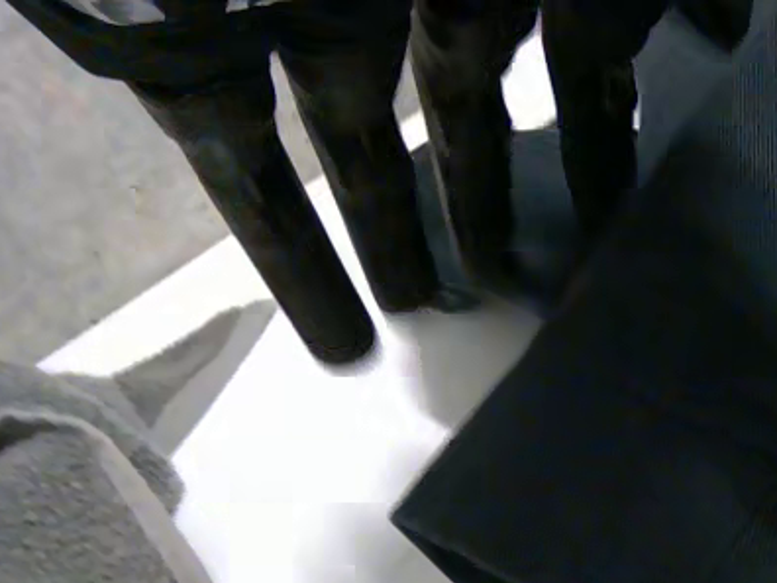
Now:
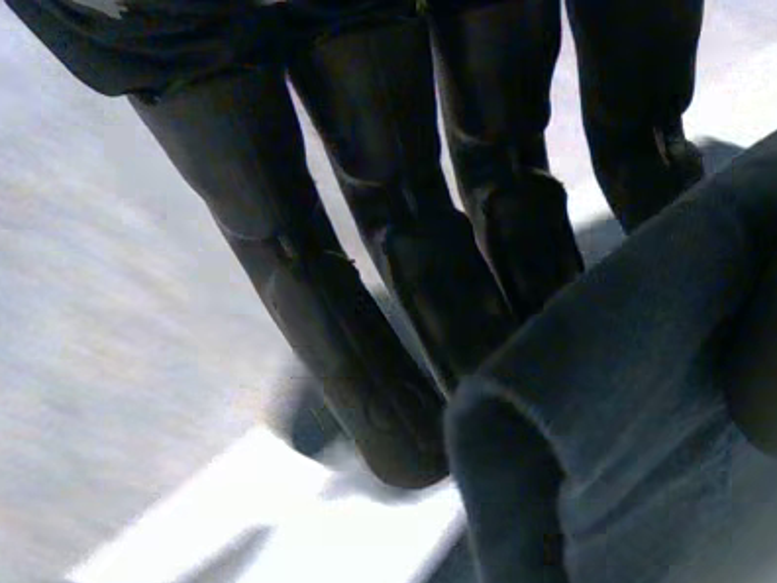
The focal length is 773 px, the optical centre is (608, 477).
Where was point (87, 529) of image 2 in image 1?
[36, 319]
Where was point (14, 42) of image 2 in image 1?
out of view
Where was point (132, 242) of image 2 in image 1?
out of view
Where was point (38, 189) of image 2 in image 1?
out of view
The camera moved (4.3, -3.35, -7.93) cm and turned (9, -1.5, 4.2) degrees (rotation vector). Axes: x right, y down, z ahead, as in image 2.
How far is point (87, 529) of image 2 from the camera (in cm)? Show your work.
Match in image 1: (36, 319)
Lens distortion: small
Corrected for the turn = (36, 319) rotated by (-9, 1.5, -4.2) degrees = (70, 484)
Disparity in y = 484 − 529 = -45 px
Pixels from centre = 484 − 477 = 7 px
Depth = (focal length × move down − pixels from centre × move ahead) ÷ disparity = (773 × (-3.35) − 7 × (-7.93)) ÷ (-45) = (-2589.55 − (-55.51)) ÷ (-45) = -2534.04 ÷ (-45) = 56.3 cm
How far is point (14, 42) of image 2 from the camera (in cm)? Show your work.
Match in image 1: out of view, so can't triangulate
Estimated depth ≈ 48.0 cm
